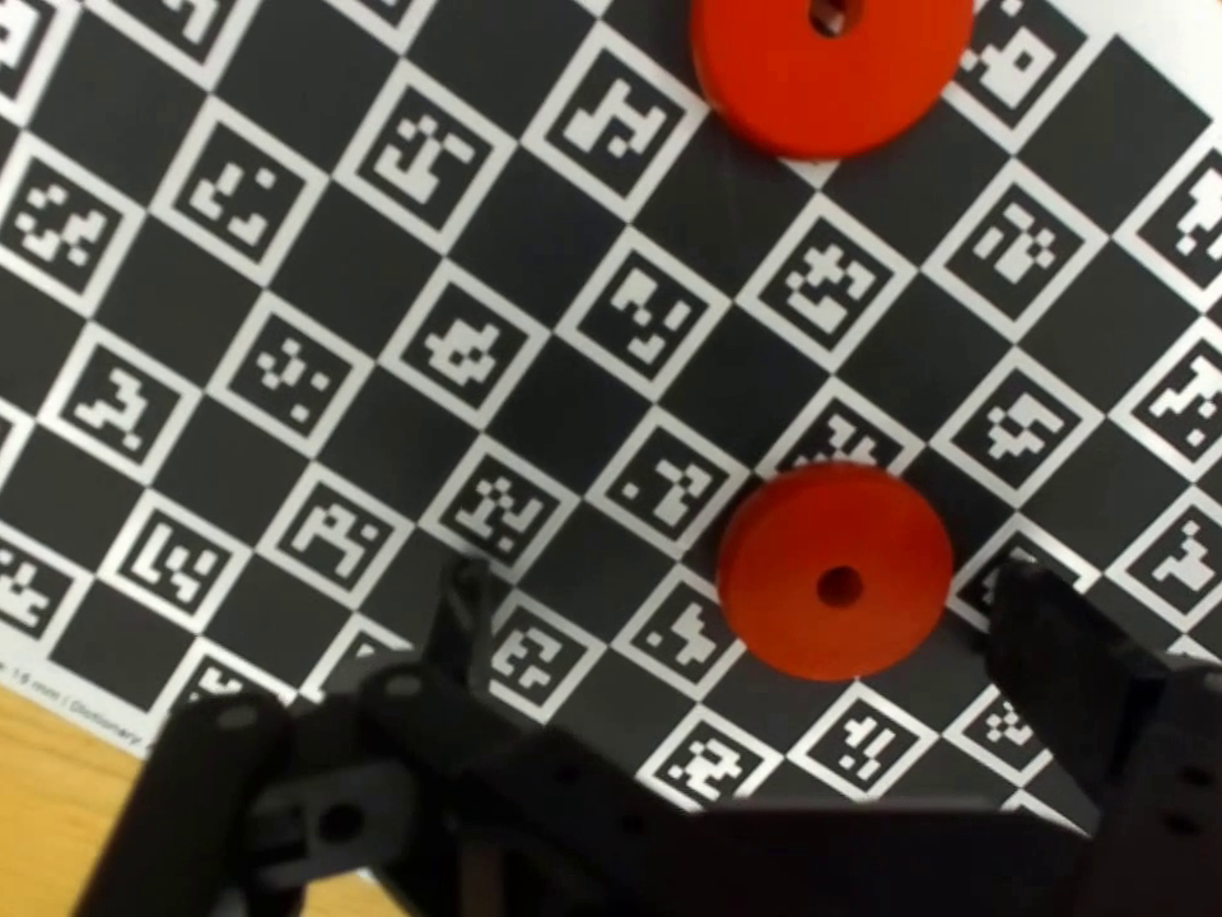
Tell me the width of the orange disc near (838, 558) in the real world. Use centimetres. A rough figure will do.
About 4 cm
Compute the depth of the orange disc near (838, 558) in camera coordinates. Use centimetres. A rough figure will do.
About 15 cm
